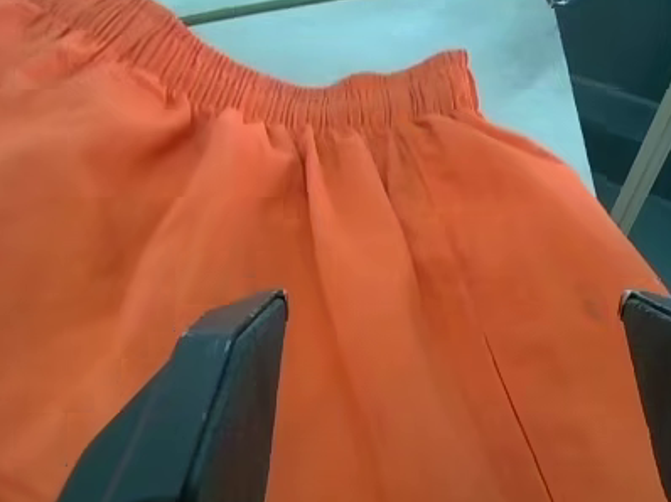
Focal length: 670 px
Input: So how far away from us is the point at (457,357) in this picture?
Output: 18.0 centimeters
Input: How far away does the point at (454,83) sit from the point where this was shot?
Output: 25.8 centimeters
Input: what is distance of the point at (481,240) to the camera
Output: 20.9 centimeters
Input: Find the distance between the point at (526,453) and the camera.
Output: 15.9 centimeters
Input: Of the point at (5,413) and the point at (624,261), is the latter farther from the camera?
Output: Yes
